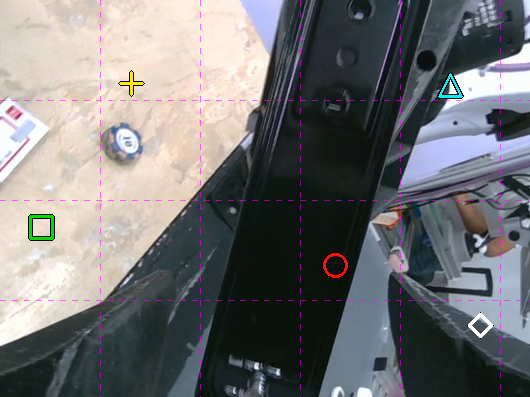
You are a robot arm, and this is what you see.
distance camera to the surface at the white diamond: 91 mm.
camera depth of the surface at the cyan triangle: 350 mm.
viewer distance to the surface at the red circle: 115 mm.
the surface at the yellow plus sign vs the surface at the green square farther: The surface at the yellow plus sign.
